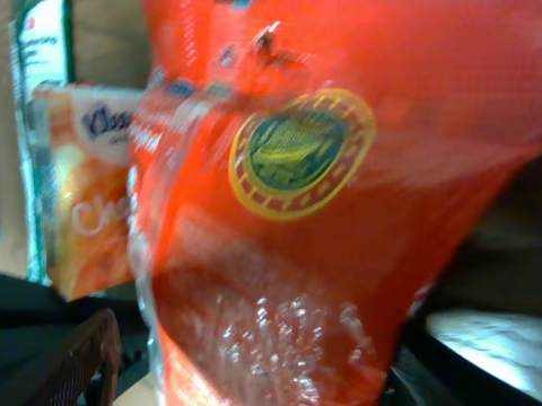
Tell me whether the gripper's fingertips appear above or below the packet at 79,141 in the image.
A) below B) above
A) below

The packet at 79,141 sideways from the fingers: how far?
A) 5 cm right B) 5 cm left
B) 5 cm left

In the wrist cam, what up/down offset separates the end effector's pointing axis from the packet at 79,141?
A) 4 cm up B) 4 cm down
A) 4 cm up

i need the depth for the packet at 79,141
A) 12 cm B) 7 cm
A) 12 cm

